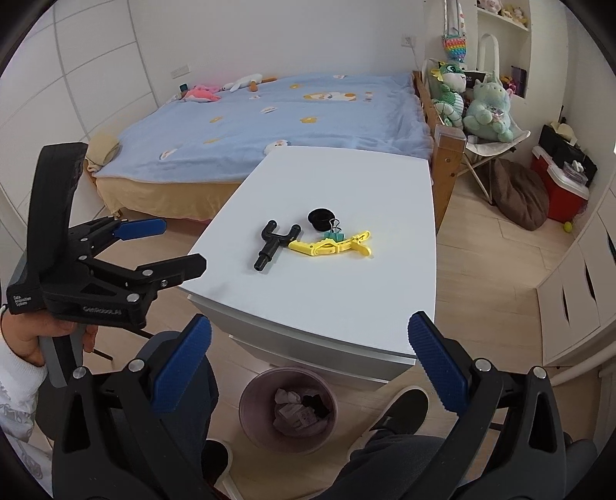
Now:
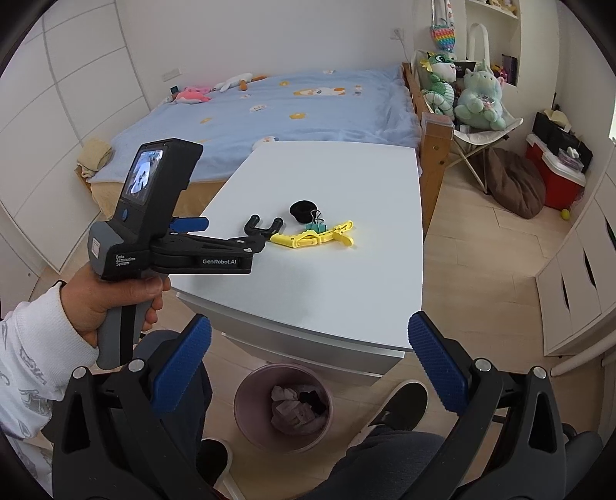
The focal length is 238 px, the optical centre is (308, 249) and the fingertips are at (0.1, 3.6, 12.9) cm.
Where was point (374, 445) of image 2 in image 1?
[380, 449]
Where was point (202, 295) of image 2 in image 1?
[215, 298]
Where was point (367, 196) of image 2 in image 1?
[383, 206]
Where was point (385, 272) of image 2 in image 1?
[401, 282]
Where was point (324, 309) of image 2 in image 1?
[337, 315]
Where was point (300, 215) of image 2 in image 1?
[318, 223]
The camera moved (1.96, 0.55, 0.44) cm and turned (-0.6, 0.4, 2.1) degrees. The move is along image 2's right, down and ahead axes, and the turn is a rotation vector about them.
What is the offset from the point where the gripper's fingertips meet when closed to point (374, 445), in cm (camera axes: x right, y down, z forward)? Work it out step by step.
Match in image 1: (380, 449)
Lens distortion: too large to triangulate
Estimated depth ≈ 17.7 cm
Right of the camera ≈ 6.9 cm
Down from the camera ≈ 20.6 cm
From the fingertips = (right, down, depth) − fingertips = (6.9, 20.6, 17.7) − (0.1, 3.6, 12.9) = (6.8, 17.0, 4.8) cm
Is that point where the fingertips would close? no
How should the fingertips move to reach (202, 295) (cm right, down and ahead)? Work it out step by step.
Match in image 1: (215, 298)
Lens distortion: too large to triangulate
Estimated depth ≈ 27.2 cm
Right of the camera ≈ -13.2 cm
Down from the camera ≈ 5.7 cm
From the fingertips = (right, down, depth) − fingertips = (-13.2, 5.7, 27.2) − (0.1, 3.6, 12.9) = (-13.3, 2.1, 14.3) cm
Is that point where the fingertips would close? no
